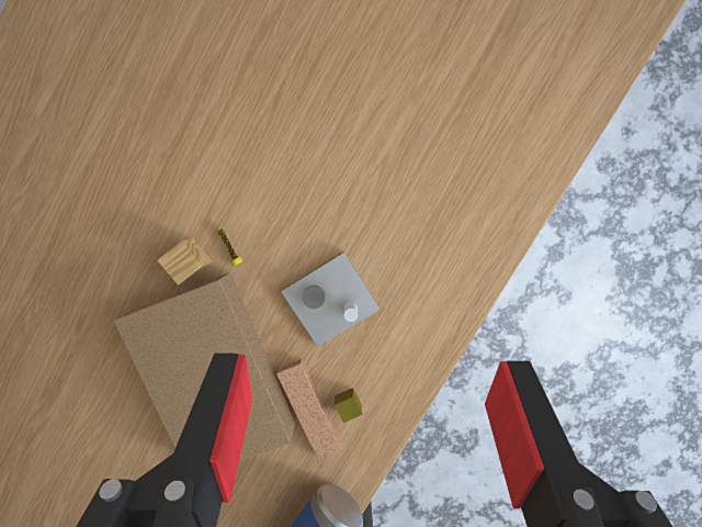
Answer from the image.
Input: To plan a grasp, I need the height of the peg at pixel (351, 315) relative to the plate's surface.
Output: Around 3 centimetres
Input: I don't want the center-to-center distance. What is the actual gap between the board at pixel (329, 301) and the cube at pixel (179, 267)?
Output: Around 9 centimetres
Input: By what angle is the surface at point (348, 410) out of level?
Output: Around 0°
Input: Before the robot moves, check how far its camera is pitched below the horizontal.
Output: Around 81°
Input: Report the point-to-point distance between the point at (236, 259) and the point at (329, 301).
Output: Around 11 centimetres
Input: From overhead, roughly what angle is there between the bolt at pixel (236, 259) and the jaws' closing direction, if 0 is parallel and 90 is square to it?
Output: Around 63°
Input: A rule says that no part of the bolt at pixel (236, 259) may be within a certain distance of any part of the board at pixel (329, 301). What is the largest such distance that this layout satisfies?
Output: Around 6 centimetres
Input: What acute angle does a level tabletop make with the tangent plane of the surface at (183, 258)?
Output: Around 0°
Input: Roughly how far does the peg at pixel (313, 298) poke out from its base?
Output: Around 1 centimetre
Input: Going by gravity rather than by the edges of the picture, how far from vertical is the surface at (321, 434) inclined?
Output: Around 90°
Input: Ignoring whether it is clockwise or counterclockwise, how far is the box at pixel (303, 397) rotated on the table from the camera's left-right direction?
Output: Around 67°
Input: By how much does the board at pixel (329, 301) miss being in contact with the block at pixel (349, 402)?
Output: Around 7 centimetres
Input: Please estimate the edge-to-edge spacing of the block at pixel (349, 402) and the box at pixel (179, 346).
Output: Around 6 centimetres
